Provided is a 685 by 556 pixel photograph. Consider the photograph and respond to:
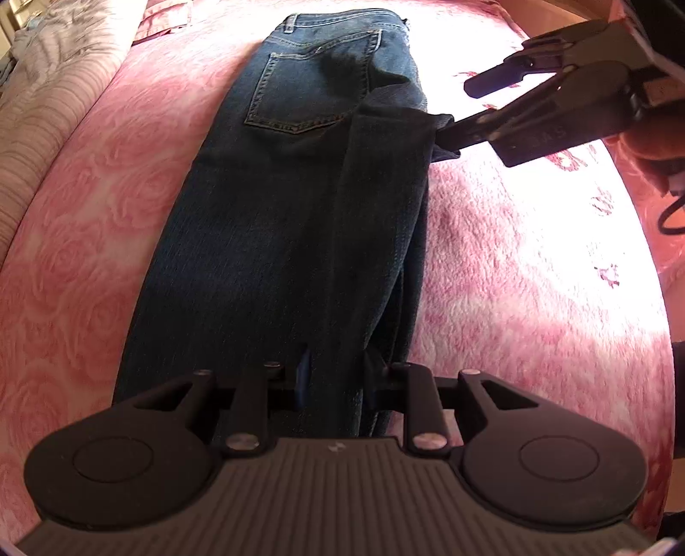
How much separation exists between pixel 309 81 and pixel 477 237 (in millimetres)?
246

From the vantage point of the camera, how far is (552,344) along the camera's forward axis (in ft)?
0.583

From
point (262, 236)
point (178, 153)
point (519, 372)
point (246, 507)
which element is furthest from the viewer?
point (178, 153)

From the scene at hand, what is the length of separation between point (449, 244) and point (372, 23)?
32.3cm

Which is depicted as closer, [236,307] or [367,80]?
[236,307]

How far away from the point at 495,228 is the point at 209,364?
22.8 cm

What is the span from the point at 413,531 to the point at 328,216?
211 mm

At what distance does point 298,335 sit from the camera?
0.197 m

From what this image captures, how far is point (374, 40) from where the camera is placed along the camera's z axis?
0.965ft

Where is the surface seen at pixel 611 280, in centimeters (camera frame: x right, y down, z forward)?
(22.3, 0.1, 18.9)

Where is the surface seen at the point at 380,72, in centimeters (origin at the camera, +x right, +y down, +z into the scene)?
(4.1, -20.6, 26.7)

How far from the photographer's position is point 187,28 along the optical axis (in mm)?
510

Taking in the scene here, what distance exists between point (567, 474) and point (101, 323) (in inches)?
12.46

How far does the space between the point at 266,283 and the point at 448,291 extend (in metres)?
0.123

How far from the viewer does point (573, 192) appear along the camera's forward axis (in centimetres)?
22.8

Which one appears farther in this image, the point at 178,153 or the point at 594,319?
the point at 178,153

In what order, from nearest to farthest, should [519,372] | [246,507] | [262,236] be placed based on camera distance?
[246,507], [519,372], [262,236]

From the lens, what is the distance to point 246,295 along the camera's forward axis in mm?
213

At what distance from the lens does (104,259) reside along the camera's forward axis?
25.3 cm

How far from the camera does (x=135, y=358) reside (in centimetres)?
19.9

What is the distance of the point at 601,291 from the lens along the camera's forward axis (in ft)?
0.614

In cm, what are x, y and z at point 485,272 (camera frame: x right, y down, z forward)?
(10.2, -0.5, 20.6)

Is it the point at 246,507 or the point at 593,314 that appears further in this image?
the point at 593,314
